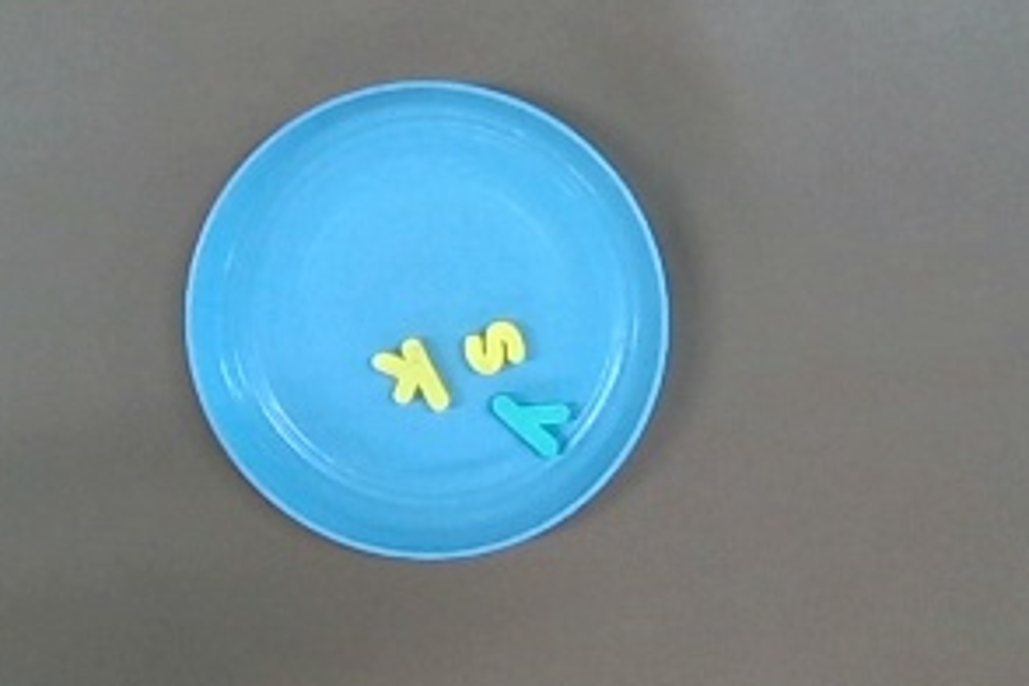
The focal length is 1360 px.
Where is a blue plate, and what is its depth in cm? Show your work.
Location: (435, 215)
Edges: (187, 320), (666, 320)
Span in pixels = 666 − 187 = 479 px
True span ≈ 19.7 cm
Depth = focal length × true span ÷ span in pixels = 1360 × 19.7 ÷ 479 = 55.9 cm
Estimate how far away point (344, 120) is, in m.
0.56
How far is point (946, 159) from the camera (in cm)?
57.4
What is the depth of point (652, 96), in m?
0.57
